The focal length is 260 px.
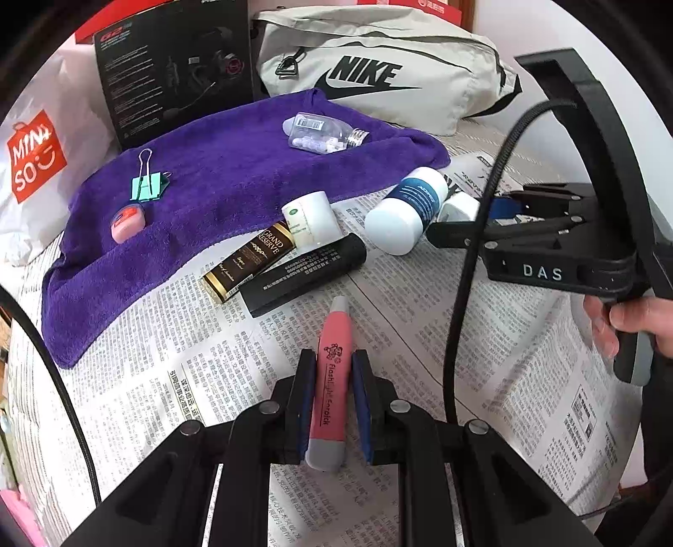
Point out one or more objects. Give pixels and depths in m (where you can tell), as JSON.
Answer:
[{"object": "clear pill bottle", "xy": [324, 137]}, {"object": "purple towel", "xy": [227, 185]}, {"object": "green binder clip", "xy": [146, 185], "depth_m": 0.191}, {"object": "newspaper", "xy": [177, 362], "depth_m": 0.122}, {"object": "brown Grand Reserve box", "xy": [253, 261], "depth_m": 0.149}, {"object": "small pink tin", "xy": [127, 217], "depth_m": 0.158}]

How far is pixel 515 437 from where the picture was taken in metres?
0.10

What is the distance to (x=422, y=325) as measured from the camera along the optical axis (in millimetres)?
139

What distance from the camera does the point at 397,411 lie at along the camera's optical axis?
0.08 meters

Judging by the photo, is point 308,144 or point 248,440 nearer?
point 248,440

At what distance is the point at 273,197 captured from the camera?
0.540 ft

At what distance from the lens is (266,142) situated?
253 mm

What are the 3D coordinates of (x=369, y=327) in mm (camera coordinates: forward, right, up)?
(138, 20, -19)

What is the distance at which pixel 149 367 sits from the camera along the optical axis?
0.12 metres

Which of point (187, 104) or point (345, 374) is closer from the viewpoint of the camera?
point (345, 374)

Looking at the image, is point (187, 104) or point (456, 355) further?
point (187, 104)

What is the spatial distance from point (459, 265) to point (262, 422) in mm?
157

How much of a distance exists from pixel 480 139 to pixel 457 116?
0.283 ft

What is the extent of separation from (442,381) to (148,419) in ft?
0.52

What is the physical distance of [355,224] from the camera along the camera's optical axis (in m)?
0.18

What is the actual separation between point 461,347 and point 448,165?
8.14 inches

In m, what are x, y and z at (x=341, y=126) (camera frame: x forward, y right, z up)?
(0.209, 0.008, 0.158)

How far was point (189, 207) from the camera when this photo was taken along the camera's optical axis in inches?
5.48
